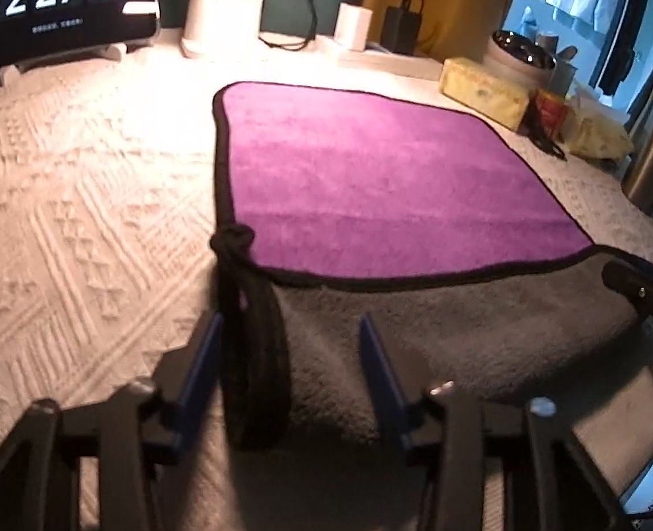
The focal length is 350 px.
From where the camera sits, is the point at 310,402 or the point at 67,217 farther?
the point at 67,217

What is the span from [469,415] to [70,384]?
0.126m

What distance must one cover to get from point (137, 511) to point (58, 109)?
294 millimetres

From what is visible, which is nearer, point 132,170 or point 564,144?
point 132,170

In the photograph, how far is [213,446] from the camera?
0.101 meters

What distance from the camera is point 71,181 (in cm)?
15.8

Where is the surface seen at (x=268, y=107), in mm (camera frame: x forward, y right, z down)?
(261, -45, -128)

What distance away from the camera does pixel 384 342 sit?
0.319 feet

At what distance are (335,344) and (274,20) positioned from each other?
0.470 m

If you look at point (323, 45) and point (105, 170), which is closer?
point (105, 170)

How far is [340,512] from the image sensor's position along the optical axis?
96 millimetres

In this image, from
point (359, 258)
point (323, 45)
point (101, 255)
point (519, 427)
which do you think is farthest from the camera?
point (323, 45)

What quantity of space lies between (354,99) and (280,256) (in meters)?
0.225

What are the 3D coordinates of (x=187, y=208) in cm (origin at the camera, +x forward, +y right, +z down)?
(16.9, -7.1, -2.9)

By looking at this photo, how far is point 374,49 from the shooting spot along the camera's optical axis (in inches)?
16.61

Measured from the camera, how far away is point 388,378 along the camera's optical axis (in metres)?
0.085

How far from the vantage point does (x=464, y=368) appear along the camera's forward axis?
0.120 m

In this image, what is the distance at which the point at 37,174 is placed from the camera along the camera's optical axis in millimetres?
153

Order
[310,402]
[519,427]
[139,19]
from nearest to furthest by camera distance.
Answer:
[519,427] < [310,402] < [139,19]

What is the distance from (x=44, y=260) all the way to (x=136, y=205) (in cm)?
5.7

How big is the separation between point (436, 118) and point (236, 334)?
312 millimetres

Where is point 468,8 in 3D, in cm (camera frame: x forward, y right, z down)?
(41.7, 24.2, -39.7)

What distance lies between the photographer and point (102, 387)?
0.332ft
